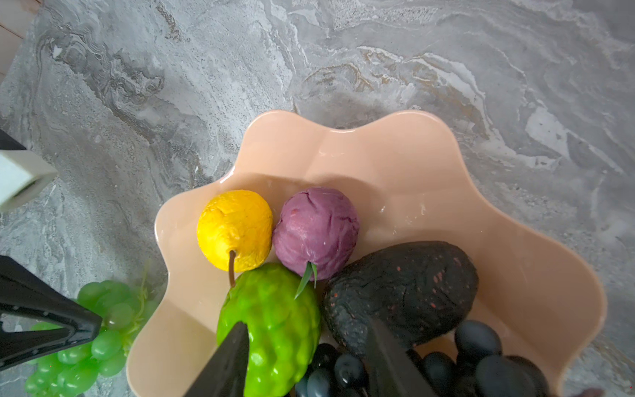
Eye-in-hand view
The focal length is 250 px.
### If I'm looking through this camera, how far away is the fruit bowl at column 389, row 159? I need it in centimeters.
Approx. 15.7cm

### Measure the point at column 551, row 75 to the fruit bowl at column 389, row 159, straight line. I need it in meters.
Approx. 0.139m

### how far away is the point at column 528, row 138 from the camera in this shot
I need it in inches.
Approx. 7.2in

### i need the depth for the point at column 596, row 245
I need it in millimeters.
Approx. 166mm

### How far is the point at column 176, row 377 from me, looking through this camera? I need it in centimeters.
Approx. 16.8cm

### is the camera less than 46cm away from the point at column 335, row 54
Yes

